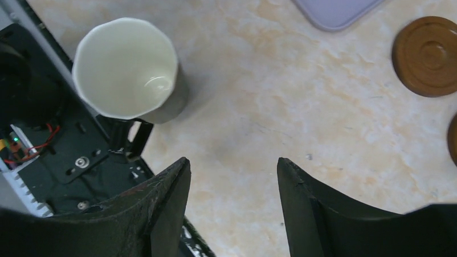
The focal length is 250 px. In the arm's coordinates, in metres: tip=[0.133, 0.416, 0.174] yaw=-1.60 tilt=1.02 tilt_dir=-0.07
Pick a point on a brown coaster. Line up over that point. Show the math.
Brown coaster: pixel (433, 55)
Going straight down, the gripper lands at: (230, 164)
Gap right in the picture ≈ 0.272 m
Gap up in the picture ≈ 0.145 m
Picture right, in the arm's axes = (cos(yaw), sin(yaw)) = (cos(-1.60), sin(-1.60)) = (-0.029, -1.000)
Picture up, in the arm's axes = (-sin(yaw), cos(yaw)) = (1.000, -0.029)
Move = gap right × picture right + gap up × picture up = 0.272 × (-0.029, -1.000) + 0.145 × (1.000, -0.029) = (0.137, -0.276) m
Goal = tip + move = (0.133, 0.416) + (0.137, -0.276) = (0.270, 0.140) m
Length of the move = √(0.137² + (-0.276)²) = 0.308 m
Lined up before moving (within 0.02 m)? 0.308 ≥ 0.02, so no
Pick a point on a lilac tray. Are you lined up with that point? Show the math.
Lilac tray: pixel (333, 8)
Going straight down, the gripper lands at: (230, 164)
Gap right in the picture ≈ 0.137 m
Gap up in the picture ≈ 0.209 m
Picture right, in the arm's axes = (cos(yaw), sin(yaw)) = (cos(-1.60), sin(-1.60)) = (-0.029, -1.000)
Picture up, in the arm's axes = (-sin(yaw), cos(yaw)) = (1.000, -0.029)
Move = gap right × picture right + gap up × picture up = 0.137 × (-0.029, -1.000) + 0.209 × (1.000, -0.029) = (0.205, -0.143) m
Goal = tip + move = (0.133, 0.416) + (0.205, -0.143) = (0.338, 0.273) m
Length of the move = √(0.205² + (-0.143)²) = 0.250 m
Lined up (within 0.02 m)? 0.250 ≥ 0.02, so no
